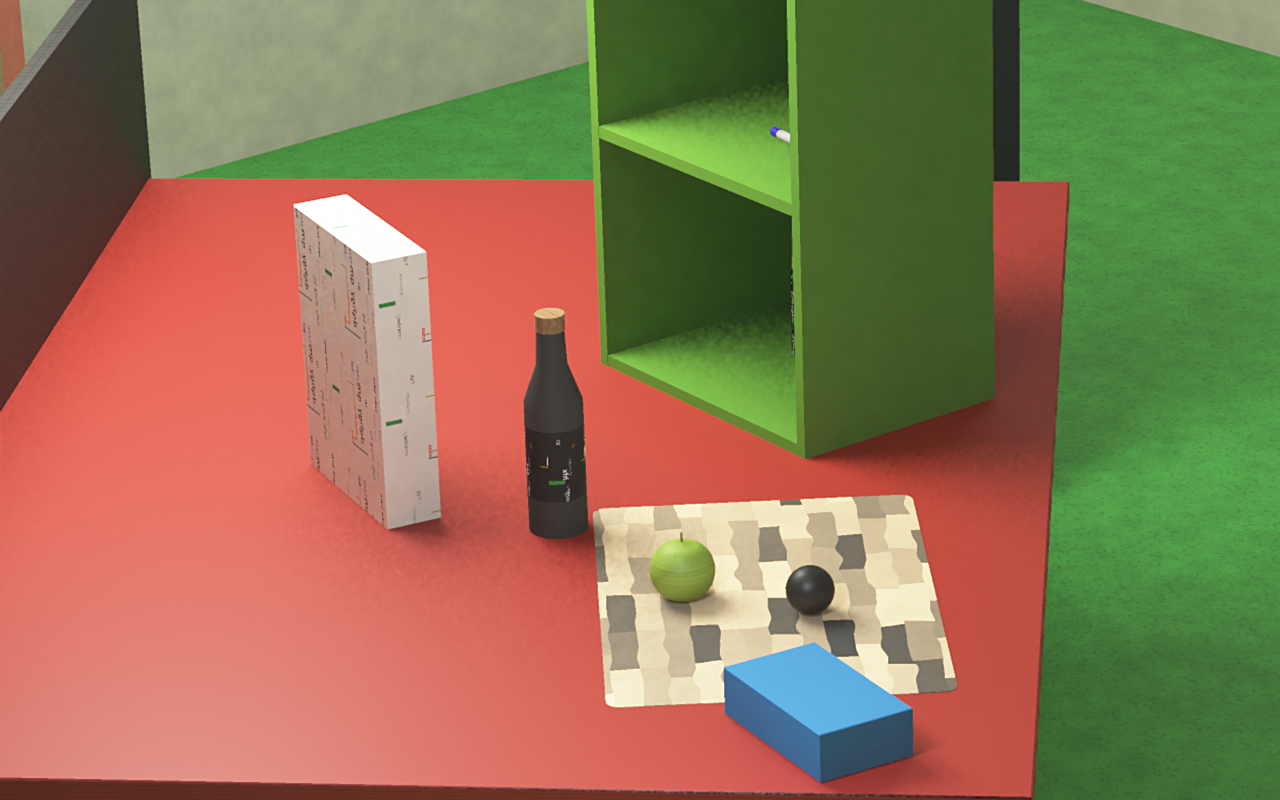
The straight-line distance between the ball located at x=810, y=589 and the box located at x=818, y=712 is 0.30 m.
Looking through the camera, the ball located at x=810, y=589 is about 4.25 m away.
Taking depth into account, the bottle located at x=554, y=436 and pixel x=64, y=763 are 0.65 m apart.
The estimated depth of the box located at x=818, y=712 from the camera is 3.97 m.
